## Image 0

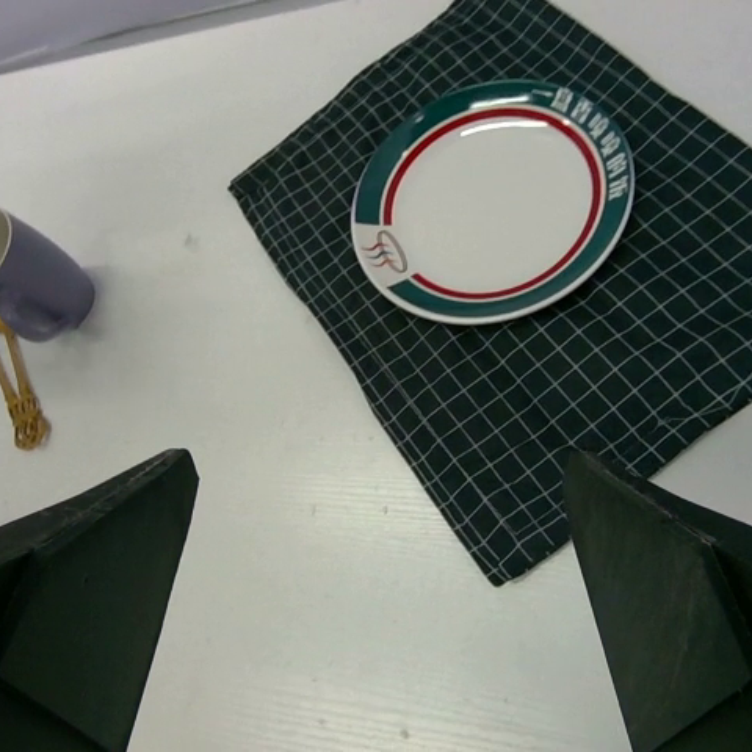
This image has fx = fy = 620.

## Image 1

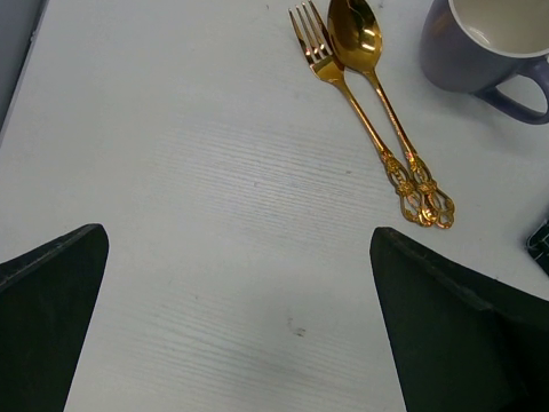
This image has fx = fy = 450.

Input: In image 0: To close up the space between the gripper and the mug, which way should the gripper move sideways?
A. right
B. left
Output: B
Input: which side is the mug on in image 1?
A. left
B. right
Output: B
